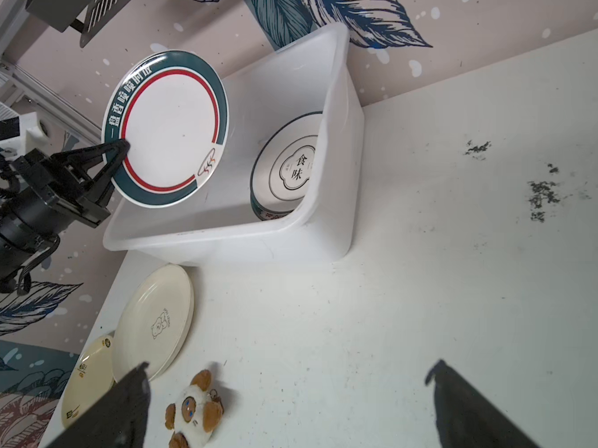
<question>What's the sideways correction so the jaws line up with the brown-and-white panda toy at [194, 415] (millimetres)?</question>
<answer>Something like 120mm left.</answer>
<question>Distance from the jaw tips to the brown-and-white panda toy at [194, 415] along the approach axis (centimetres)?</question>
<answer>Looks like 16.5cm.</answer>
